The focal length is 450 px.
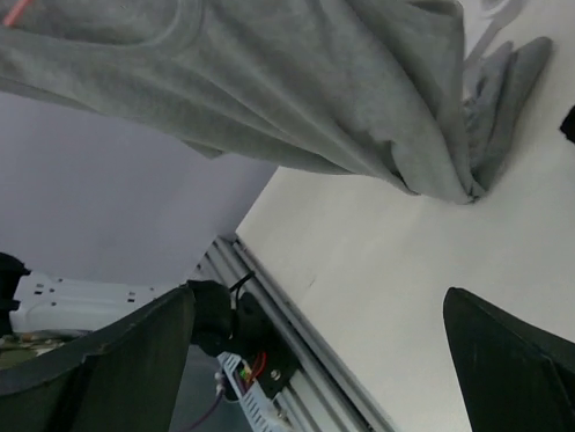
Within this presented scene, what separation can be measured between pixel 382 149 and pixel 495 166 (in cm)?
17.9

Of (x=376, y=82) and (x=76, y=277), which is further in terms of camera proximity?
(x=76, y=277)

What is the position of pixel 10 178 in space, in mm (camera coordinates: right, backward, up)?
(-445, -767, 59)

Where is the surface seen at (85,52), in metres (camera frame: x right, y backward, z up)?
(-0.146, -0.342, 0.118)

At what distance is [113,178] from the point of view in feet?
2.730

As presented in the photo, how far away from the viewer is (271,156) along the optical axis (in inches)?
17.01

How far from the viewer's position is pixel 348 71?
36.4 cm

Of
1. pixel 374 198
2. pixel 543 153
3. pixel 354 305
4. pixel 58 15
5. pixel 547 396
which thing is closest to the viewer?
pixel 547 396

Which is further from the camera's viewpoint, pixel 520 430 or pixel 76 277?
pixel 76 277

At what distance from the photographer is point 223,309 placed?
0.623 m

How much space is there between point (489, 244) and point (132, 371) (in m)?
0.464

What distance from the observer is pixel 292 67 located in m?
0.363

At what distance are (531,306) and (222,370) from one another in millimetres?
499

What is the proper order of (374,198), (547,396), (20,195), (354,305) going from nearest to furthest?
(547,396), (354,305), (374,198), (20,195)

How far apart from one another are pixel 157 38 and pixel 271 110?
0.325ft

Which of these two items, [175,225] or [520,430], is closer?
[520,430]

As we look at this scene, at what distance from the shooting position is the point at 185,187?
892 millimetres

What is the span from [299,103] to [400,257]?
281mm

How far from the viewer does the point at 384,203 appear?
639 millimetres

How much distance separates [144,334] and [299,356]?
0.550 meters

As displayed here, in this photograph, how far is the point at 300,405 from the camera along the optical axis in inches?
23.19

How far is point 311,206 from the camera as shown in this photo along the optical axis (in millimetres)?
763

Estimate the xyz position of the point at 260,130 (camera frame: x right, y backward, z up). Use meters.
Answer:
(-0.023, -0.409, 0.076)
